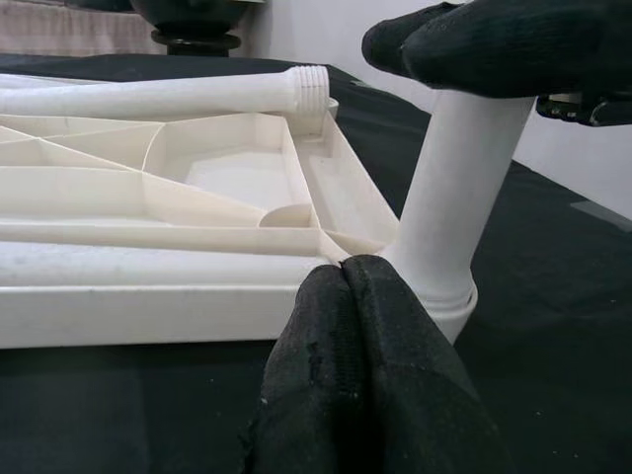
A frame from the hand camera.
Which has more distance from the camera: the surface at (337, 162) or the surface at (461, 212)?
surface at (337, 162)
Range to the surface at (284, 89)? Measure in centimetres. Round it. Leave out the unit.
34
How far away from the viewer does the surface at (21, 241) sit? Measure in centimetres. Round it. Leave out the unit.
19
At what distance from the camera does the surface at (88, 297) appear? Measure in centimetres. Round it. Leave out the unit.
18
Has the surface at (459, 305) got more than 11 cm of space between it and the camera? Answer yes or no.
yes
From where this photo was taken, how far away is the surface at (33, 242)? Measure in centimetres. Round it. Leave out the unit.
19
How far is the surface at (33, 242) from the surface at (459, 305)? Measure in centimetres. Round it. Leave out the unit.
21
